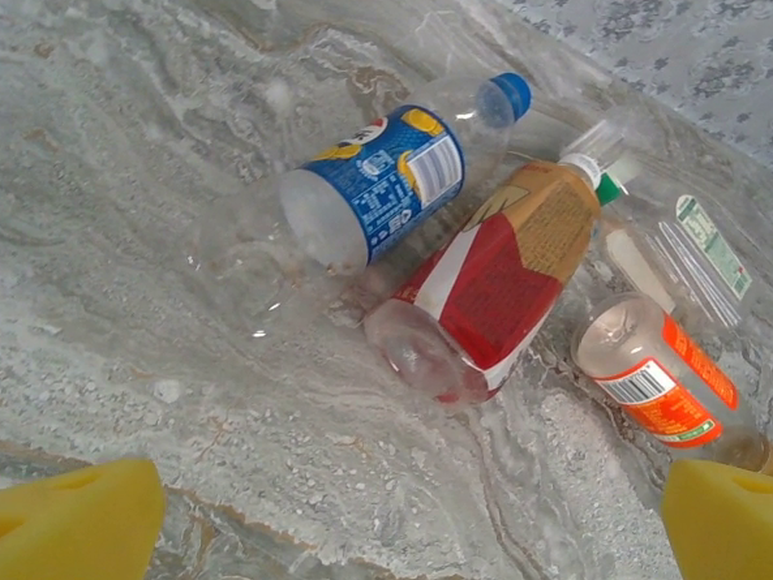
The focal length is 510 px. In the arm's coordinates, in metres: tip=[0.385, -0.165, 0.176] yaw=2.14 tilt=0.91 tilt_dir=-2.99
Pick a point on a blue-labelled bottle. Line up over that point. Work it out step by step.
Blue-labelled bottle: pixel (280, 243)
Going straight down, the gripper lands at: (246, 490)
Gap right in the picture ≈ -0.007 m (measured in the arm's xy plane; from this camera angle, the point appears right of the landing spot)
Gap up in the picture ≈ 0.091 m
Picture right, in the arm's axes = (cos(yaw), sin(yaw)) = (cos(2.14), sin(2.14)) = (-0.539, 0.842)
Picture up, in the arm's axes = (-sin(yaw), cos(yaw)) = (-0.842, -0.539)
Move = gap right · picture right + gap up · picture up = -0.007 · (-0.539, 0.842) + 0.091 · (-0.842, -0.539) = (-0.073, -0.055) m
Goal = tip + move = (0.385, -0.165) + (-0.073, -0.055) = (0.312, -0.220) m
Distance to move = √((-0.073)² + (-0.055)²) = 0.091 m
Lined up before moving (within 0.02 m)? 0.091 ≥ 0.02, so no
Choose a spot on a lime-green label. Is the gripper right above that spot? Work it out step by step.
Lime-green label: pixel (691, 217)
Going straight down, the gripper lands at: (246, 490)
Gap right in the picture ≈ 0.254 m
Gap up in the picture ≈ 0.166 m
Picture right, in the arm's axes = (cos(yaw), sin(yaw)) = (cos(2.14), sin(2.14)) = (-0.539, 0.842)
Picture up, in the arm's axes = (-sin(yaw), cos(yaw)) = (-0.842, -0.539)
Move = gap right · picture right + gap up · picture up = 0.254 · (-0.539, 0.842) + 0.166 · (-0.842, -0.539) = (-0.277, 0.124) m
Goal = tip + move = (0.385, -0.165) + (-0.277, 0.124) = (0.108, -0.041) m
Distance to move = √((-0.277)² + 0.124²) = 0.303 m
Lined up (within 0.02 m)? 0.303 ≥ 0.02, so no
